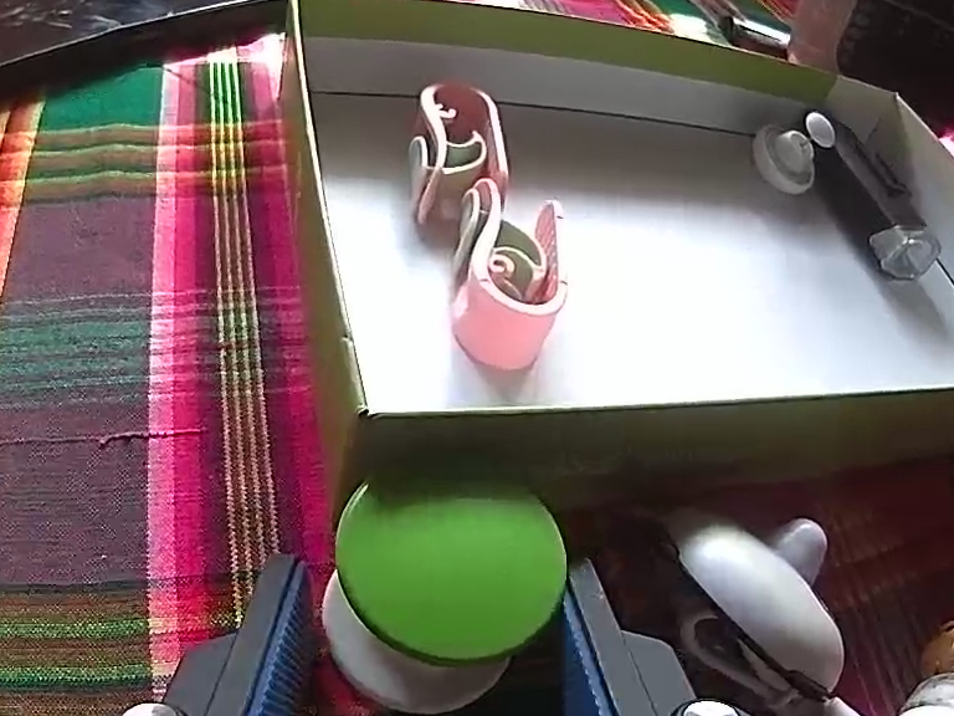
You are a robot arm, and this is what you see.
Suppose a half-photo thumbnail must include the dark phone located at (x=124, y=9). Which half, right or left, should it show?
Left
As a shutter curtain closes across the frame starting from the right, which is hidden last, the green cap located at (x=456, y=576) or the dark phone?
The dark phone
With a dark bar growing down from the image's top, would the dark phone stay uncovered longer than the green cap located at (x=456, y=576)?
No
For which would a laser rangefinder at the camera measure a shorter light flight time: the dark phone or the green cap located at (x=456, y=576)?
The green cap
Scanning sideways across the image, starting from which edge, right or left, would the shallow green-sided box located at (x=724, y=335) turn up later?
Left
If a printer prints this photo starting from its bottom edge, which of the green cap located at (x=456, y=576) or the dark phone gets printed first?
The green cap
